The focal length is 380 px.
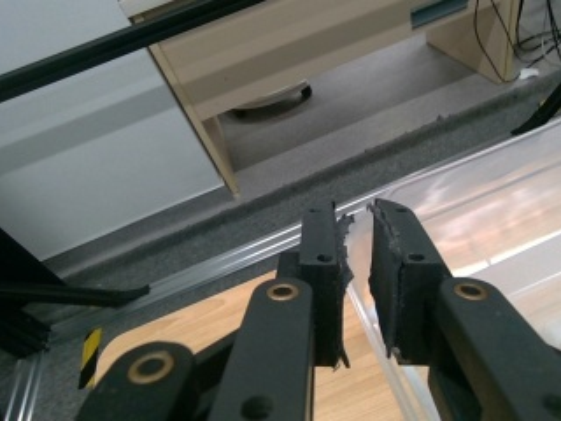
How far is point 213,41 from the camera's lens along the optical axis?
1180mm

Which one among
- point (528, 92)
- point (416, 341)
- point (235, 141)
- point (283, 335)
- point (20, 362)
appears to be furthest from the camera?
point (235, 141)

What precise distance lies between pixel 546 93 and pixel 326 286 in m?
1.71

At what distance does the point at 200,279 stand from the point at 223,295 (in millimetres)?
930

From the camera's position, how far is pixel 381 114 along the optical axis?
5.299ft

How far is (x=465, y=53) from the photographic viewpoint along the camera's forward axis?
1.63m

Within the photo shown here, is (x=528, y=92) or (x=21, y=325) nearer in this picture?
(x=21, y=325)

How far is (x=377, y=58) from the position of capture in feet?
6.43

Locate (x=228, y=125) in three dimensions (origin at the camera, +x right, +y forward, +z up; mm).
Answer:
(-255, 1946, 428)

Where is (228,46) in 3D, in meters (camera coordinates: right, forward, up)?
(-0.158, 1.201, 0.511)

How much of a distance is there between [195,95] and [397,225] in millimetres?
1276

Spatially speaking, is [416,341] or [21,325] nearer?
[416,341]

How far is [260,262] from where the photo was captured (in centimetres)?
126.0

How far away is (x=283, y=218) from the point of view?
1364mm

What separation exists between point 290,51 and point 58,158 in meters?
0.82

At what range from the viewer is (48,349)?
128.1 centimetres

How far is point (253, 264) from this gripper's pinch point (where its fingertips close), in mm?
1170

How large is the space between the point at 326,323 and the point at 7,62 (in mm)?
1303

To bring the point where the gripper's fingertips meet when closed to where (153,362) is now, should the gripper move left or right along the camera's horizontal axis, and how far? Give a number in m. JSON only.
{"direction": "left", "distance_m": 0.040}

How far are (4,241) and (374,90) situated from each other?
1507 millimetres

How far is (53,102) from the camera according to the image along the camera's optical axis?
1165mm

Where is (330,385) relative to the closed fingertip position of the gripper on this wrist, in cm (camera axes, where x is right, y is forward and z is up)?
(1.8, 17.8, -12.7)

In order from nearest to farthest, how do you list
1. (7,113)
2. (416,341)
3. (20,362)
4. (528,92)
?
(416,341) < (7,113) < (20,362) < (528,92)

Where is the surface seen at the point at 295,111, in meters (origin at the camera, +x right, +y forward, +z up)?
(0.076, 1.843, 0.479)

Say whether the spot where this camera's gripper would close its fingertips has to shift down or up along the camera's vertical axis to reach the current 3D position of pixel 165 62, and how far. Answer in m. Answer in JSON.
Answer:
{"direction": "up", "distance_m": 0.450}

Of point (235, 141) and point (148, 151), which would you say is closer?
point (148, 151)

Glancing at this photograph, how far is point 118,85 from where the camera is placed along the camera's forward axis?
1.17 metres
